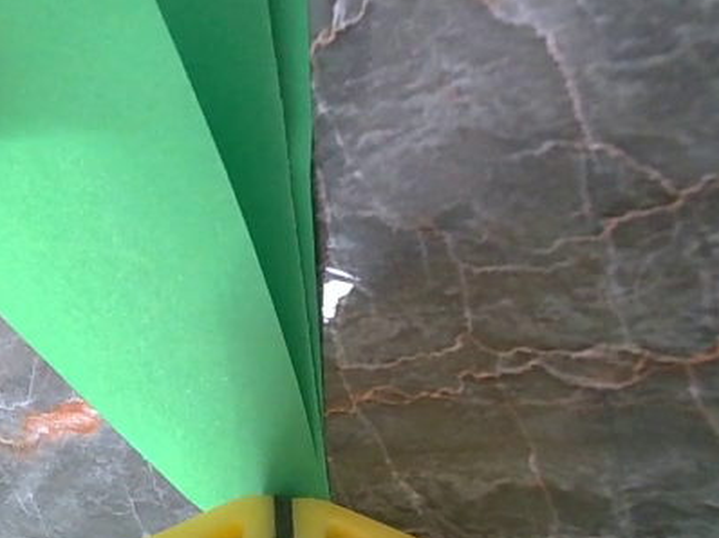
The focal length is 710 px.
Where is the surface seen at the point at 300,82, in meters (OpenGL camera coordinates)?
(-0.006, 0.018, -0.068)

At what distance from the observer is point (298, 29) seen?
6.6 cm

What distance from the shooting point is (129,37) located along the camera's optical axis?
0.071m

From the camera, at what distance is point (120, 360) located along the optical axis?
0.300 ft

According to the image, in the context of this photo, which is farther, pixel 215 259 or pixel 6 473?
pixel 6 473

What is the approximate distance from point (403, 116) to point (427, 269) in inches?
0.60

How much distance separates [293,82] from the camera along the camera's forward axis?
0.068m

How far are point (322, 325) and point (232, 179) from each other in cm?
1.9

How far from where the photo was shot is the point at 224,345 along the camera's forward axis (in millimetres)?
83

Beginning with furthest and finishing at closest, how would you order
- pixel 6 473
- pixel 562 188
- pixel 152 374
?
pixel 6 473 → pixel 152 374 → pixel 562 188

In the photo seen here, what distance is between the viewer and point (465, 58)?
62mm

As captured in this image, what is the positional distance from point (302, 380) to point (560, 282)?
3.1 centimetres

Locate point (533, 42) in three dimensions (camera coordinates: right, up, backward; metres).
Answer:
(0.014, 0.019, -0.059)

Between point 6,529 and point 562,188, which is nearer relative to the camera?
point 562,188

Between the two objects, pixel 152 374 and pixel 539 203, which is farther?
pixel 152 374

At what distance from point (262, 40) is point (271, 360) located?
35 mm

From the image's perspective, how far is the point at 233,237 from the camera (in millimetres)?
76

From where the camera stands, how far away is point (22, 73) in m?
0.077

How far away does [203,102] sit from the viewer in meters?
0.071

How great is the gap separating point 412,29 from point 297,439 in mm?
49

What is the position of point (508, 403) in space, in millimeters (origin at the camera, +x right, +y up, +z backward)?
(15, -14, -73)

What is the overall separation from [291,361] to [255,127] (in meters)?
0.027

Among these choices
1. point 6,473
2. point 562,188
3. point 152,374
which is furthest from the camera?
point 6,473
